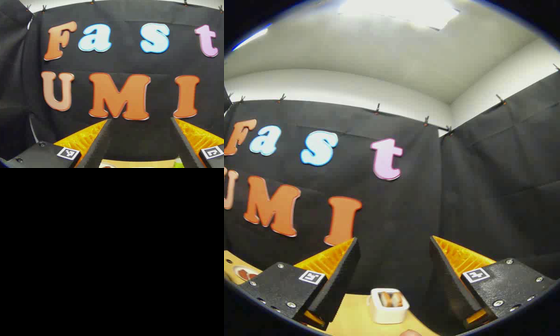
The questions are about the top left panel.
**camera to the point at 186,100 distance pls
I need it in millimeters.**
664

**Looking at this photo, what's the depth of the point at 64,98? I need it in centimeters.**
85.1

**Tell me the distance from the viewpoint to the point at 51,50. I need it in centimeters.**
89.2

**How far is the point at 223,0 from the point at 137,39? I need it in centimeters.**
275.6

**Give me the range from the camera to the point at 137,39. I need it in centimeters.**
76.8

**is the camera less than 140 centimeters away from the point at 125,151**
Yes

